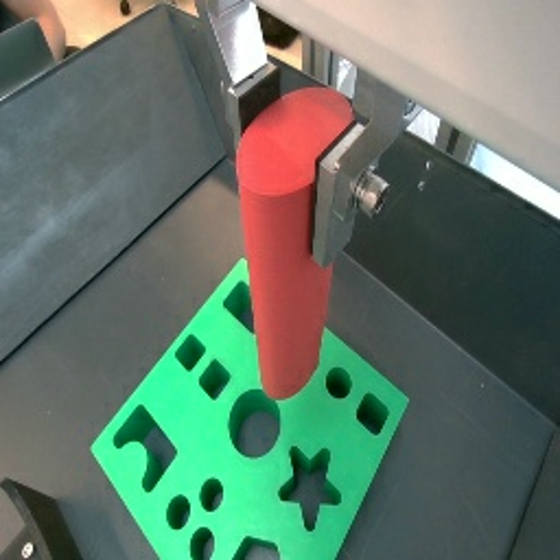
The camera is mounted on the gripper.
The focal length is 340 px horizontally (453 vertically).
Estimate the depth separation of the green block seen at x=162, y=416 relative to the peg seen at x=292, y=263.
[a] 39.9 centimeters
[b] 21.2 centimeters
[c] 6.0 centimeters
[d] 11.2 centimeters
[b] 21.2 centimeters
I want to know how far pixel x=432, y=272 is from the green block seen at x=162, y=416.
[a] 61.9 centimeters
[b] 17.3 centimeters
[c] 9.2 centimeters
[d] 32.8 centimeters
[d] 32.8 centimeters
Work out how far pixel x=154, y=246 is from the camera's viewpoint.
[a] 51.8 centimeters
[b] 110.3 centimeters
[a] 51.8 centimeters
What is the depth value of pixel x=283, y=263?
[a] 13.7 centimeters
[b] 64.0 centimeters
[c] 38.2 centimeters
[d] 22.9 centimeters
[a] 13.7 centimeters
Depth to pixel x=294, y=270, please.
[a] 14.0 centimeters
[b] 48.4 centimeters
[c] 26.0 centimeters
[a] 14.0 centimeters
